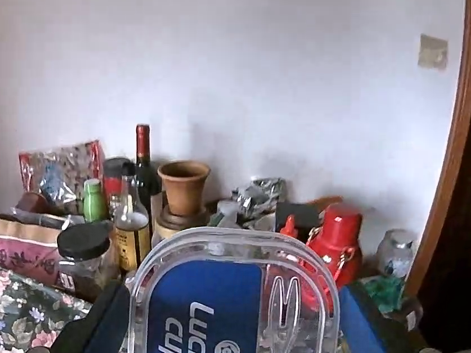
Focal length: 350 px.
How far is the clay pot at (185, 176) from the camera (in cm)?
60.5
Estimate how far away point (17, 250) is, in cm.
58.3
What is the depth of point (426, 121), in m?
0.806
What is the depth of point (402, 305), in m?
0.841
